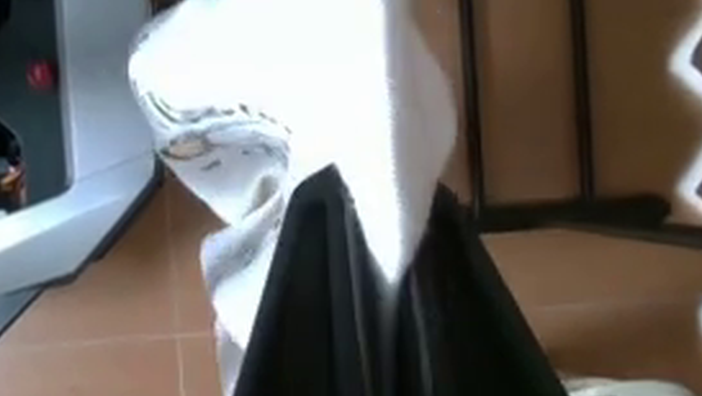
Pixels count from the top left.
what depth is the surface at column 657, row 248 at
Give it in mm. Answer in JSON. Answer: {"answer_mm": 1225}
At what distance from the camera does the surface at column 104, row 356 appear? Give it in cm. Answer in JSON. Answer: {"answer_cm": 113.6}
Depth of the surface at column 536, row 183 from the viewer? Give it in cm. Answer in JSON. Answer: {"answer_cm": 118.5}
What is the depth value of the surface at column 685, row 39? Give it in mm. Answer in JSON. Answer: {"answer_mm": 1214}
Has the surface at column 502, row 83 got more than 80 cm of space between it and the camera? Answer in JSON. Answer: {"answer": true}
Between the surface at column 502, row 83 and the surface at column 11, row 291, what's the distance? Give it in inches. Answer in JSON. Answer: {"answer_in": 27.6}
